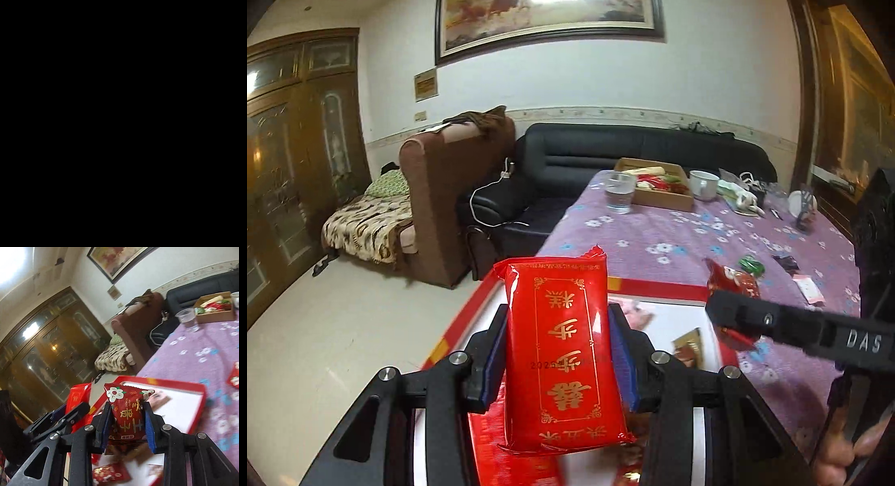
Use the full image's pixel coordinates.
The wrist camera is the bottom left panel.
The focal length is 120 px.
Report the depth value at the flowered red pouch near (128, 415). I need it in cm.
~9.9 cm
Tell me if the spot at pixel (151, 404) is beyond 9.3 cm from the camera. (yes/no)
Yes
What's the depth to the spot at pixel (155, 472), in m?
~0.096 m
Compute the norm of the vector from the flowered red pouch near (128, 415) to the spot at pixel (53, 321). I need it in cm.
~328.7 cm
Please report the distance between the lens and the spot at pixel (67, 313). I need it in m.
~2.792 m
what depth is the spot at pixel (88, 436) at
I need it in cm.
~6.8 cm
